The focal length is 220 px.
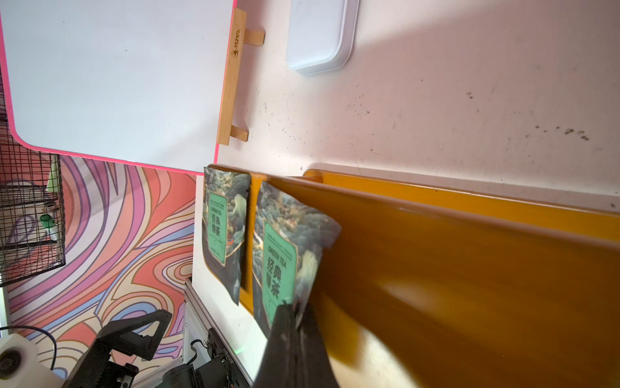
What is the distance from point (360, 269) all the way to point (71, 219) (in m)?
0.691

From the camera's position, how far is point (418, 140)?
205 mm

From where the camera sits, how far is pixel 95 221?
1.750 ft

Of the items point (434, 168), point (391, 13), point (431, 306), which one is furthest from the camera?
point (391, 13)

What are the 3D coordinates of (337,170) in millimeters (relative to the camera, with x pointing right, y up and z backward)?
(47, 28, -272)

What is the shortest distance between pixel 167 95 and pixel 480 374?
440 mm

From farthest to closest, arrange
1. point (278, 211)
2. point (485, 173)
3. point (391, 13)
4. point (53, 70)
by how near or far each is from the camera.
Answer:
point (53, 70)
point (391, 13)
point (485, 173)
point (278, 211)

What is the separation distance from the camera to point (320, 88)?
28.9cm

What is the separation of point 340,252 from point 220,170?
0.122 metres

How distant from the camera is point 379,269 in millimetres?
86

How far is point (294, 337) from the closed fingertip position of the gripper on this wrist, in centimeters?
2.1

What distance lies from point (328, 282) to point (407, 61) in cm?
21.1

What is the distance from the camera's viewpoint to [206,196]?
0.649ft

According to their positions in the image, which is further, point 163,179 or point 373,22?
point 163,179

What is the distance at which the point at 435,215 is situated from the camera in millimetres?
72

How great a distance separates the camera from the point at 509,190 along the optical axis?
161mm

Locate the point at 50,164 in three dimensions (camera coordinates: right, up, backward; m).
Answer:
(-0.501, 0.055, -0.435)

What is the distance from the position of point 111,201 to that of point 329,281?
25.87 inches

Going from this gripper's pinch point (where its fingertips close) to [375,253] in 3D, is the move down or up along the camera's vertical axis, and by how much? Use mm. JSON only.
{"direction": "up", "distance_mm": 28}

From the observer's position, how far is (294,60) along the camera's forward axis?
28.2cm

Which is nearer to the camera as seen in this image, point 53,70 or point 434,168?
point 434,168

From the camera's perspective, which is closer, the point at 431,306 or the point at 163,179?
the point at 431,306

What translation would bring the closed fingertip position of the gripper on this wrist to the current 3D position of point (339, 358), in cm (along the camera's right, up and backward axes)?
(1.8, -2.2, -0.8)

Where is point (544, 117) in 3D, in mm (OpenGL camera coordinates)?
(168, 48, -148)

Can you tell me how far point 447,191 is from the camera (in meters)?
0.182

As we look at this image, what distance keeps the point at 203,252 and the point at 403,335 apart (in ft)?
0.610

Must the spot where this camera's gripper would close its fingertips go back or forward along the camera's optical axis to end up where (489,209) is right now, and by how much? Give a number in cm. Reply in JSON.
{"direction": "forward", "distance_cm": 6.8}
